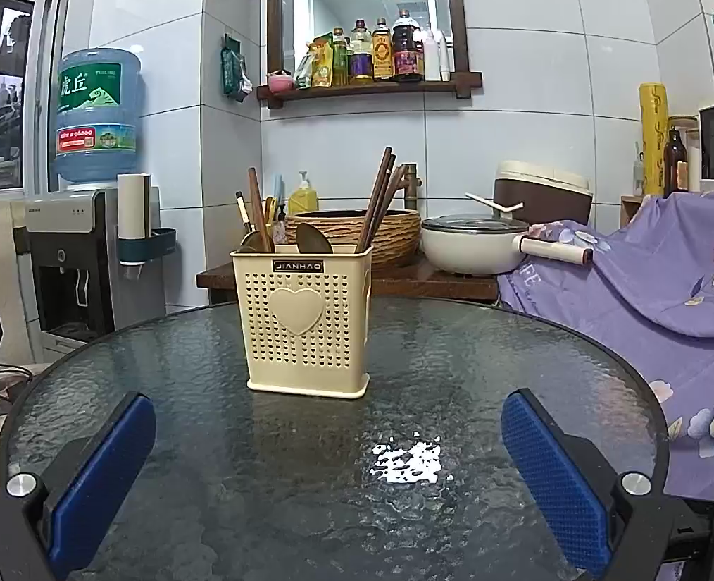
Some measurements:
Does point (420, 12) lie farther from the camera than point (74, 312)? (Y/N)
Y
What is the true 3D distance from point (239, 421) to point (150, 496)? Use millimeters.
138
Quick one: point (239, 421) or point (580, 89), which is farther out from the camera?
point (580, 89)
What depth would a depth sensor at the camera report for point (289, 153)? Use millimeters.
1484
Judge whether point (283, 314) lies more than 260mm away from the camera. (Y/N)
Y
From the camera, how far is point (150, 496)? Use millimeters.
278
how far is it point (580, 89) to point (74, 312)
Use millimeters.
1746
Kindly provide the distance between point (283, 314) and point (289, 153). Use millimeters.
1173
